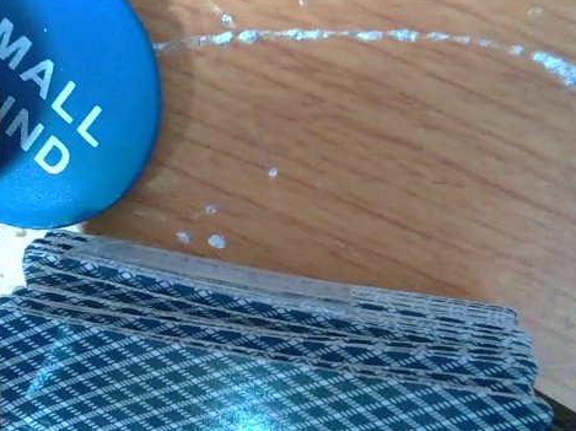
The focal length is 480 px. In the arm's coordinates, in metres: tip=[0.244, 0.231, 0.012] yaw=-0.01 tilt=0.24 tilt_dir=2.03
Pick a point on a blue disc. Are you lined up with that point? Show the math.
Blue disc: pixel (75, 69)
Spot straight below the gripper: (256, 389)
Gap right in the picture ≈ -0.029 m
Gap up in the picture ≈ 0.062 m
Picture right, in the arm's axes = (cos(yaw), sin(yaw)) = (cos(-0.01), sin(-0.01)) = (1.000, -0.010)
Picture up, in the arm's axes = (-sin(yaw), cos(yaw)) = (0.010, 1.000)
Move = gap right × picture right + gap up × picture up = -0.029 × (1.000, -0.010) + 0.062 × (0.010, 1.000) = (-0.028, 0.062) m
Goal = tip + move = (0.244, 0.231) + (-0.028, 0.062) = (0.216, 0.293) m
Length of the move = √((-0.028)² + 0.062²) = 0.068 m
Lined up (within 0.02 m)? 0.068 ≥ 0.02, so no
